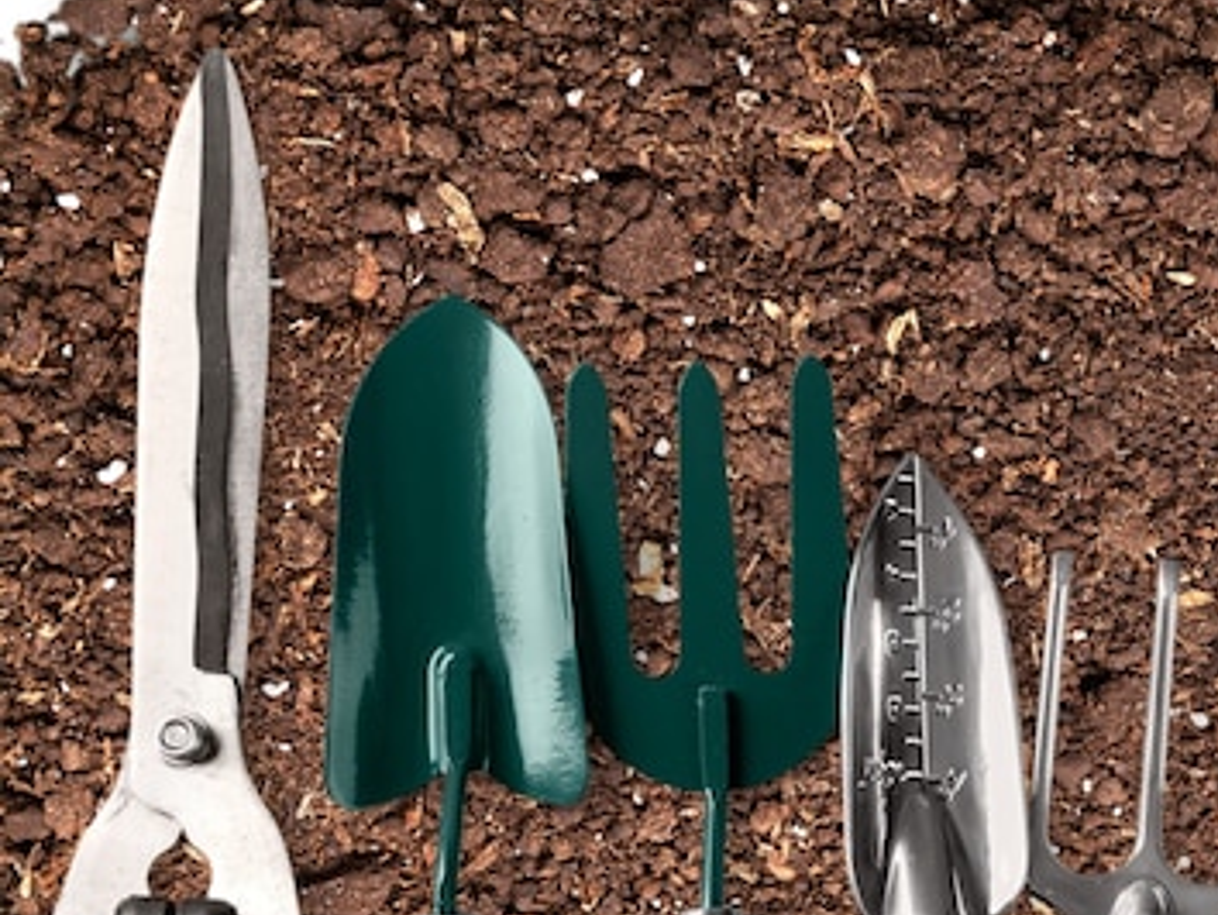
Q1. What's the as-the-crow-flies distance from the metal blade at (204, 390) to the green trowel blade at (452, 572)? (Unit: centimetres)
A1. That's roughly 10cm.

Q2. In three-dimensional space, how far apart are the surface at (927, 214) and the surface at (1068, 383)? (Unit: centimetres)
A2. roughly 7cm

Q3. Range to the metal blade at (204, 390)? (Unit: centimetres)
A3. That's 125cm.

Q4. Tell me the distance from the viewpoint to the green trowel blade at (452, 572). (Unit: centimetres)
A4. I'd say 126cm.

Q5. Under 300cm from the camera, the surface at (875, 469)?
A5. yep

